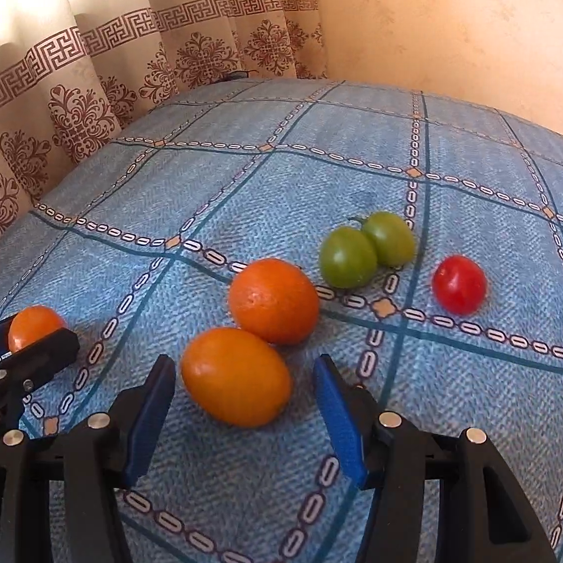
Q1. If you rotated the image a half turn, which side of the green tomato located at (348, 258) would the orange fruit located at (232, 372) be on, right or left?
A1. right

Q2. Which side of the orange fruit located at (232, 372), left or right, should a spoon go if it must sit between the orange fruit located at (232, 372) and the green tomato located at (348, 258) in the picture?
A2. right

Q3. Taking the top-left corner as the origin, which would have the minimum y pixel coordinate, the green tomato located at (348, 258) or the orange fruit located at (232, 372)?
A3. the green tomato

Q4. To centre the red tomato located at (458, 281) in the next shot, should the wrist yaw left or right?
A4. right

